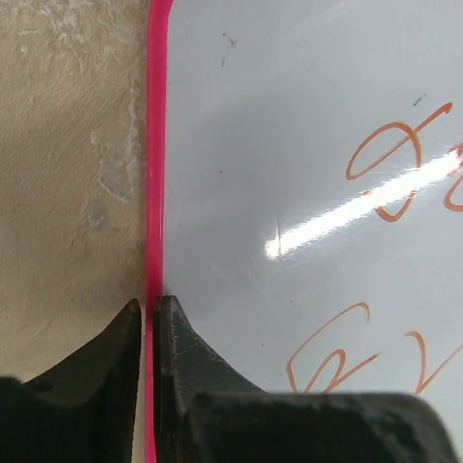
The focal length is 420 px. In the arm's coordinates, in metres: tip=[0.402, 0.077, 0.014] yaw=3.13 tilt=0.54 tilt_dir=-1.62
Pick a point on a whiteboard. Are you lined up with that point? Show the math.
Whiteboard: pixel (371, 198)
Spot straight below the gripper: (153, 299)
Gap right in the image ~ 0.077 m
Gap up in the image ~ 0.038 m
Image right, in the arm's axes = (cos(yaw), sin(yaw)) = (cos(3.13), sin(3.13)) = (-1.000, 0.012)
Image up, in the arm's axes = (-sin(yaw), cos(yaw)) = (-0.012, -1.000)
Move = gap right * image right + gap up * image up = 0.077 * (-1.000, 0.012) + 0.038 * (-0.012, -1.000) = (-0.077, -0.037) m
Goal = tip + move = (0.402, 0.077) + (-0.077, -0.037) = (0.325, 0.040) m
Distance to move = sqrt((-0.077)**2 + (-0.037)**2) = 0.085 m
Lined up (within 0.02 m)? 0.085 >= 0.02, so no
